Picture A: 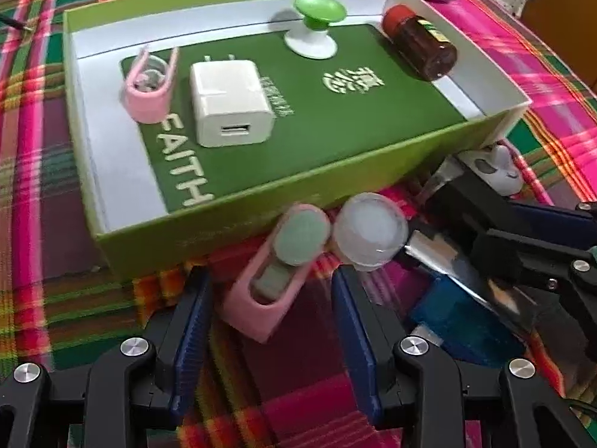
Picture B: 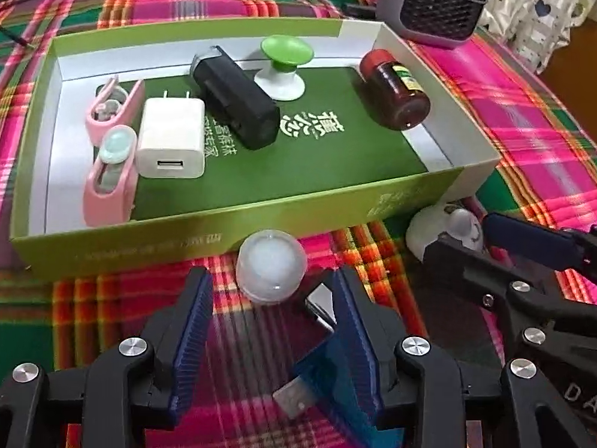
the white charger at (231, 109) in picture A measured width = 3.3 cm
